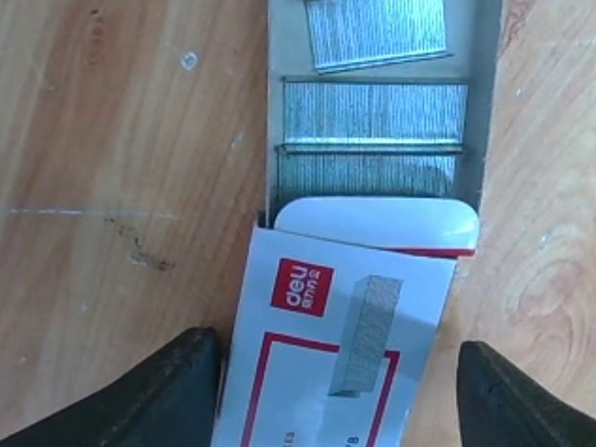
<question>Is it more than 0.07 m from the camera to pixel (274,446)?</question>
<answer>Yes.</answer>
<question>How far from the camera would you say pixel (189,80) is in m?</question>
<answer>0.133 m.</answer>
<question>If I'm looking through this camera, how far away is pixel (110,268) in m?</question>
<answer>0.144 m.</answer>
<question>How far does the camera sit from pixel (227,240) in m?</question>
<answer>0.144 m.</answer>
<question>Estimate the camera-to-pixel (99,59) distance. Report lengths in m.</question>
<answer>0.131 m.</answer>
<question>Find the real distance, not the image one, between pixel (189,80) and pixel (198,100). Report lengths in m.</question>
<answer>0.004 m.</answer>
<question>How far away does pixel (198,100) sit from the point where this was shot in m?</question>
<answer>0.134 m.</answer>
